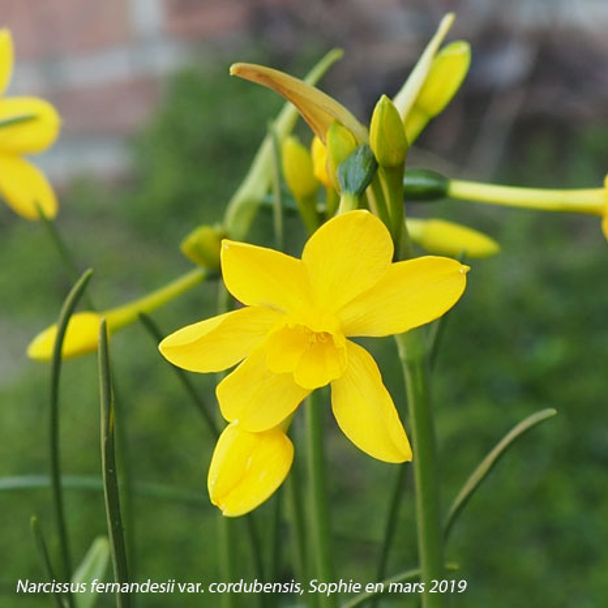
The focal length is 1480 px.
What distance is there between the flower stalk seen at (530,197) and the drooping yellow flower seen at (308,346)?
(a) 66 mm (b) 37 mm (c) 21 mm
b

The drooping yellow flower seen at (308,346) nearer to the lens than the green stem seen at (55,420)?
(a) No (b) Yes
b

Compute the norm of the vector from point (390,307) to the yellow flower bud seen at (439,86).
(a) 30 mm (b) 56 mm
a

the flower stalk seen at (530,197) further from lens than point (382,201)
(a) No (b) Yes
b

Give me the range from the camera to the yellow flower bud seen at (439,86).
(a) 99 mm (b) 148 mm
b

How distant is the green stem seen at (55,420) from point (382,201)?
(a) 43 mm (b) 14 mm (c) 24 mm (d) 8 mm
a

